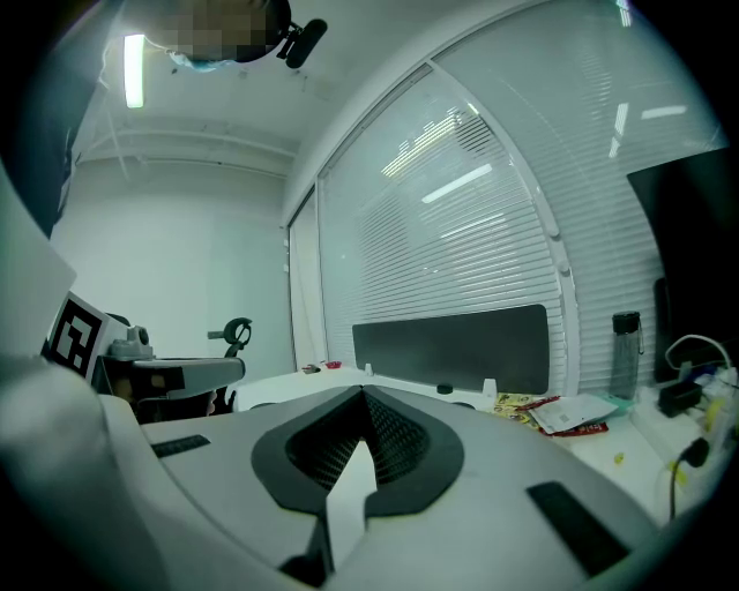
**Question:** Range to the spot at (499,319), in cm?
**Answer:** About 41.2 centimeters

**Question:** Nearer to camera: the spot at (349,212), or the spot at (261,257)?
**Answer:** The spot at (349,212)

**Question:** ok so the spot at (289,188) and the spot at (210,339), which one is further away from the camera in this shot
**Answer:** The spot at (289,188)

